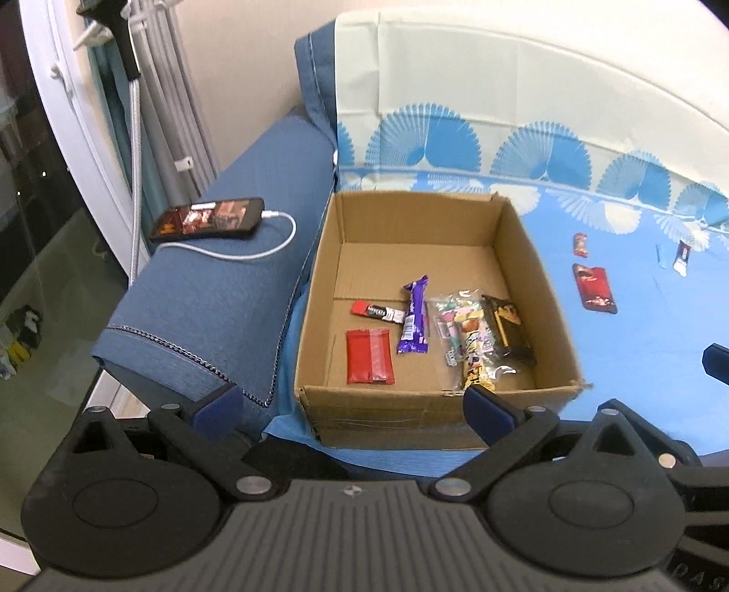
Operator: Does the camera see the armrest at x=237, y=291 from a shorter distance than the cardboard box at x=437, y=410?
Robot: no
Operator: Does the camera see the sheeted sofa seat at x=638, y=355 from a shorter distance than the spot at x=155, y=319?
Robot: no
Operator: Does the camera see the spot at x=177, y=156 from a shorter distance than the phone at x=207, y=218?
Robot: no
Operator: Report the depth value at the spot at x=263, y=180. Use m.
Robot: 0.516m
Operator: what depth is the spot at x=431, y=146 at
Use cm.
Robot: 70.3cm
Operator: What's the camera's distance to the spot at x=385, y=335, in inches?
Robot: 17.4in
